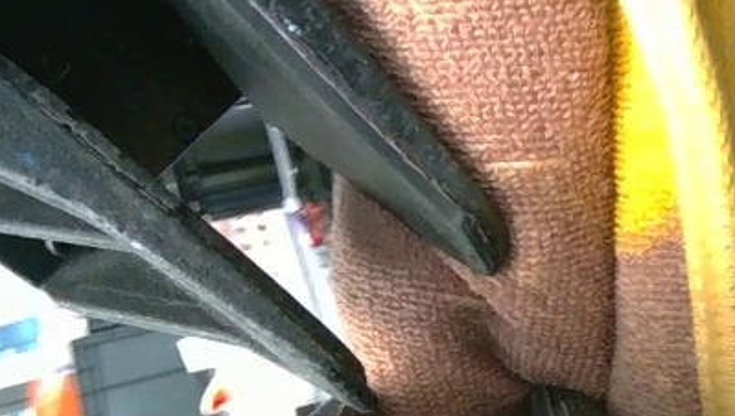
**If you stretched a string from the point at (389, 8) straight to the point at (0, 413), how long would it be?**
2.661 metres

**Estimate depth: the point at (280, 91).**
0.126 metres

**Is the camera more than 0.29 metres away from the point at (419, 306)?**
Nope

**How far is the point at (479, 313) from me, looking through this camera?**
0.123 metres

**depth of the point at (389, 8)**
0.110 metres

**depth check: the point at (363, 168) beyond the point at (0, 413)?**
Nope

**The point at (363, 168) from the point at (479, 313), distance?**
0.028 metres

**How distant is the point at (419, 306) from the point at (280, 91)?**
0.038 metres

